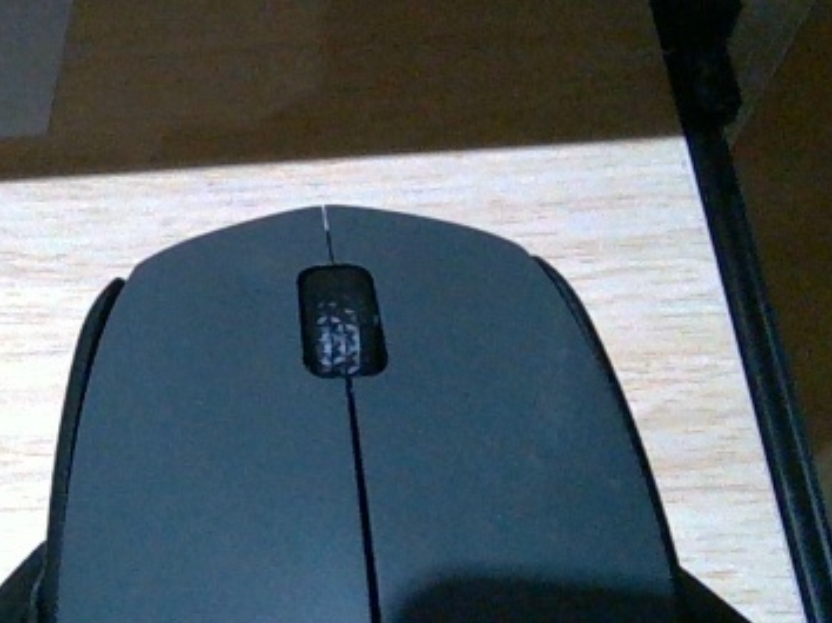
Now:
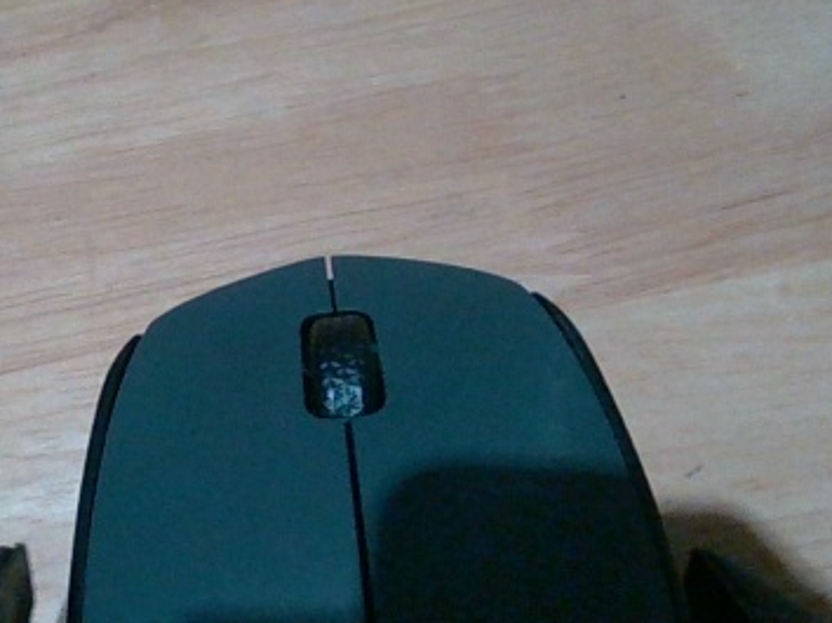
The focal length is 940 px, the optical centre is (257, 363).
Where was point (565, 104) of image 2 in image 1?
out of view
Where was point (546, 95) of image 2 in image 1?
out of view
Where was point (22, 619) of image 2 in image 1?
on the gripper
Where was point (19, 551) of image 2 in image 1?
on the gripper
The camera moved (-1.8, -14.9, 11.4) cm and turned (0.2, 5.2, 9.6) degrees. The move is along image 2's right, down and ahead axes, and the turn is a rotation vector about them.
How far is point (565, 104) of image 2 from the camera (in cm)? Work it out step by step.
In image 1: out of view, so can't triangulate
Estimated depth: about 14.3 cm
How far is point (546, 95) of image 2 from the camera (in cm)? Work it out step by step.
In image 1: out of view, so can't triangulate
Estimated depth: about 14.5 cm
